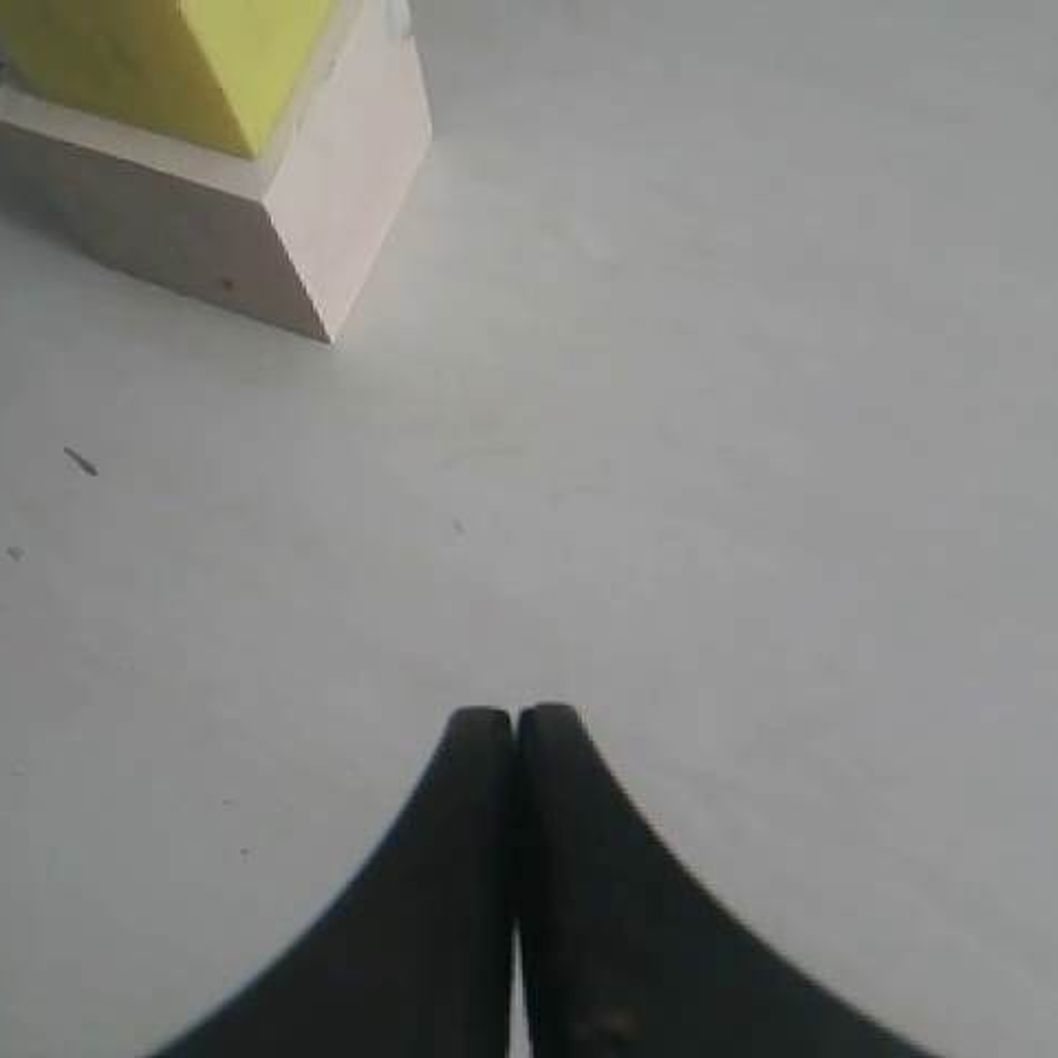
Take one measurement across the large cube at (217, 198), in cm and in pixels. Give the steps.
Real size ≈ 11.1 cm
Endpoints: (75, 233), (426, 147)
Apparent size = sqrt((426 - 75)^2 + (233 - 147)^2) = 361 px
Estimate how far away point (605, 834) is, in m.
0.088
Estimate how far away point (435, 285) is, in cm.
34.3
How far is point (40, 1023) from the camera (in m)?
0.285
